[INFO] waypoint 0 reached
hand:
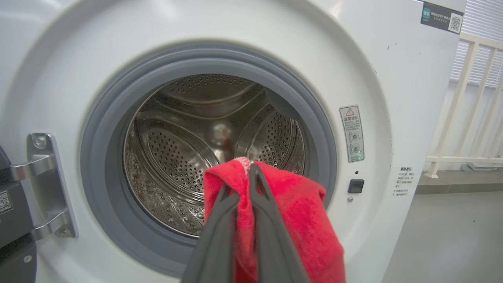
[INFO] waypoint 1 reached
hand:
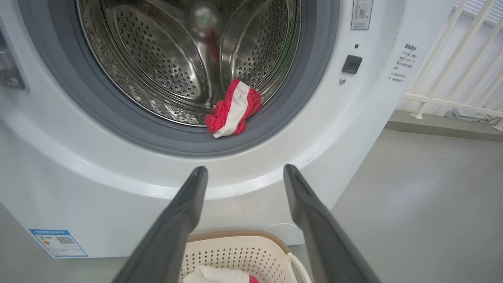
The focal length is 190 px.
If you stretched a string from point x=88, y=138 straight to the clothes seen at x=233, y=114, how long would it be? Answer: 0.205 meters
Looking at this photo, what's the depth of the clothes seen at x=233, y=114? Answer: 0.312 meters
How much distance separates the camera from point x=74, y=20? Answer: 0.215 meters
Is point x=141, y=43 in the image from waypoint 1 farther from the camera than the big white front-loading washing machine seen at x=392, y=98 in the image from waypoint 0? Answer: Yes
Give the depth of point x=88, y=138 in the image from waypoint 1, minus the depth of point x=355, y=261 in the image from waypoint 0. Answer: -0.053 meters
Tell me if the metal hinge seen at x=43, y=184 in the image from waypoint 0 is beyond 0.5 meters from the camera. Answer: No
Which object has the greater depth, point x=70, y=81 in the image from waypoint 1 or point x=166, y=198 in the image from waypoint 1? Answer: Point x=166, y=198 in the image from waypoint 1
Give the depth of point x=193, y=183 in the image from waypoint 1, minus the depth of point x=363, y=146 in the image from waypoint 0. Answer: -0.176 meters
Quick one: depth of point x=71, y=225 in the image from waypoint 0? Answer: 0.235 meters
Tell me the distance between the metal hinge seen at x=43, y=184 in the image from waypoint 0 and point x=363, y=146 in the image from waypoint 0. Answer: 0.399 meters
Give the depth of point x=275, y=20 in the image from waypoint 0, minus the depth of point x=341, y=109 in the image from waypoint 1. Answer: -0.085 meters
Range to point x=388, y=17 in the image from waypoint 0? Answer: 0.205 meters
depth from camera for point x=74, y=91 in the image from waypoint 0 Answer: 0.196 meters
